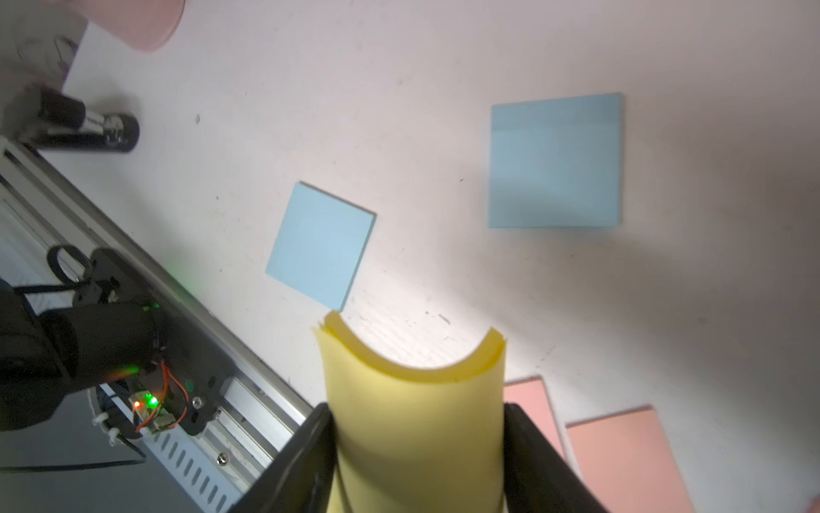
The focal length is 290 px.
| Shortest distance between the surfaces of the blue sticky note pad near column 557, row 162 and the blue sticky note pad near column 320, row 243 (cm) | 9 |
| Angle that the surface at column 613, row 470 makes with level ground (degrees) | 3 |
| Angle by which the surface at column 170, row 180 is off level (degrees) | 0 |
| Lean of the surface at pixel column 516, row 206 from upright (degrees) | 89 |
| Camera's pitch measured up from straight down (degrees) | 15 |
